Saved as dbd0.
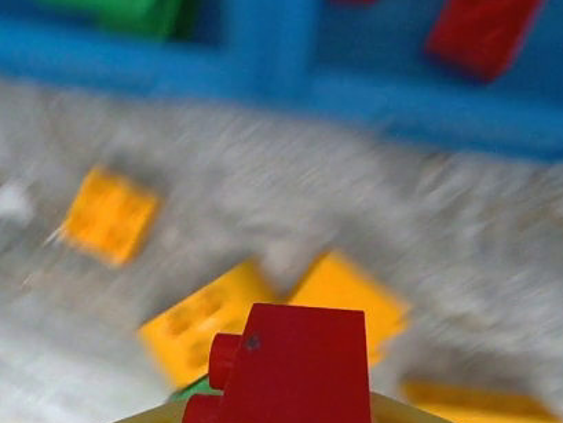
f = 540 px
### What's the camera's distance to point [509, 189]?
Roughly 9.5 inches from the viewpoint.

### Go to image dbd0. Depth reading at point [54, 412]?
Roughly 9.7 inches from the viewpoint.

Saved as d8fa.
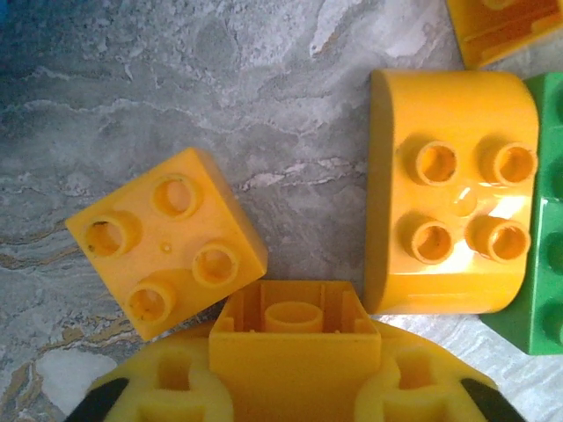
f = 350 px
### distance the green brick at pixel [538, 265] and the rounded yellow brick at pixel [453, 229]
~0.9 inches

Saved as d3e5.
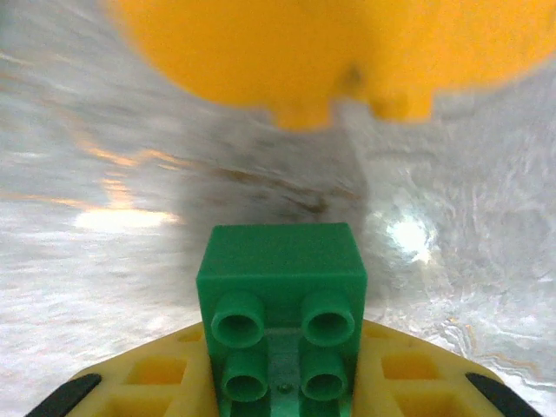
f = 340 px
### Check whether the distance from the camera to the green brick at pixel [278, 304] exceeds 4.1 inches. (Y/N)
N.

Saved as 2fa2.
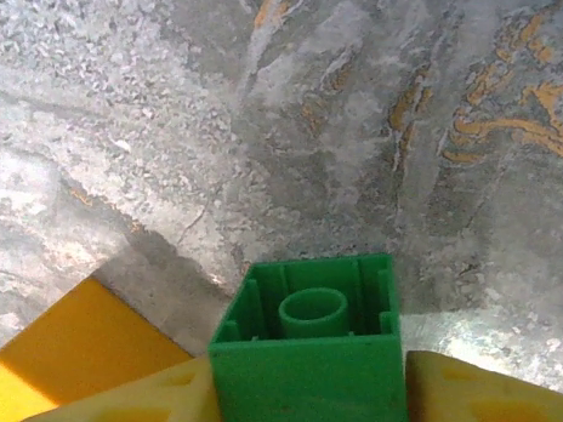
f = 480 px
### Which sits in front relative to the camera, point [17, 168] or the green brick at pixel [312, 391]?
The closer one is the green brick at pixel [312, 391].

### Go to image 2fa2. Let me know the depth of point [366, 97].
Around 3.6 inches.

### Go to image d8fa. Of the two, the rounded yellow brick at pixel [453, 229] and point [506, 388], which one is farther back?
Point [506, 388] sits farther back.

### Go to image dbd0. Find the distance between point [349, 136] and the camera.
I'd estimate 9.5 inches.

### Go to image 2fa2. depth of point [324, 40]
Roughly 3.5 inches.

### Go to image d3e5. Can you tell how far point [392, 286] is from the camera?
Roughly 4.0 inches from the viewpoint.

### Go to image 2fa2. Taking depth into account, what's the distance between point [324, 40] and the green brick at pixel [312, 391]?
Estimated: 2.5 inches.

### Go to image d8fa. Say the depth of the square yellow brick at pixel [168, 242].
2.9 inches, roughly.

